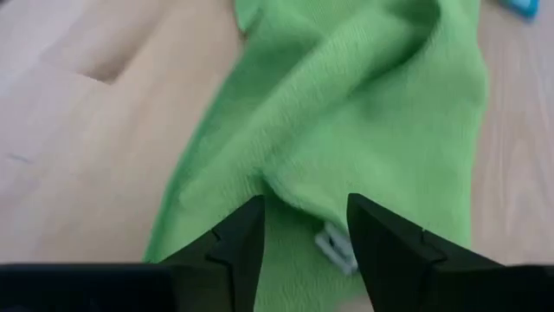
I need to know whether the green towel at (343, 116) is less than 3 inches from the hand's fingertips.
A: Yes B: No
A
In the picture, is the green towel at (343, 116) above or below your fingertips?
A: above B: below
A
